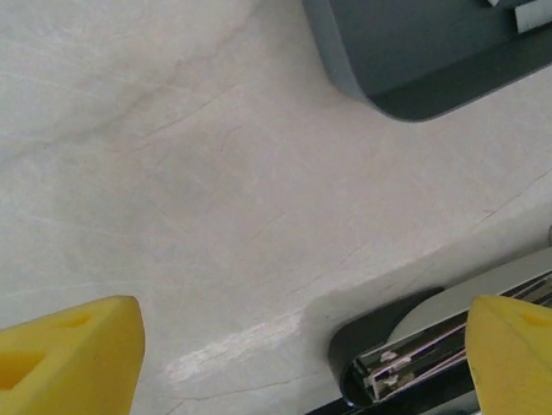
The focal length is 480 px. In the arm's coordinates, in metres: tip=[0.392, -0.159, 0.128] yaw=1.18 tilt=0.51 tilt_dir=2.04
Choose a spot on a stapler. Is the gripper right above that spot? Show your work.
Stapler: pixel (450, 313)
Where the gripper would land: (211, 209)
Gap right in the image ≈ 0.099 m
Gap up in the image ≈ -0.050 m
Image right, in the arm's axes = (cos(yaw), sin(yaw)) = (cos(1.18), sin(1.18)) = (0.381, 0.925)
Image up, in the arm's axes = (-sin(yaw), cos(yaw)) = (-0.925, 0.381)
Move = gap right × image right + gap up × image up = 0.099 × (0.381, 0.925) + (-0.050) × (-0.925, 0.381) = (0.084, 0.073) m
Goal = tip + move = (0.392, -0.159) + (0.084, 0.073) = (0.476, -0.086) m
Distance to move = √(0.084² + 0.073²) = 0.111 m
Lined up (within 0.02 m)? 0.111 ≥ 0.02, so no
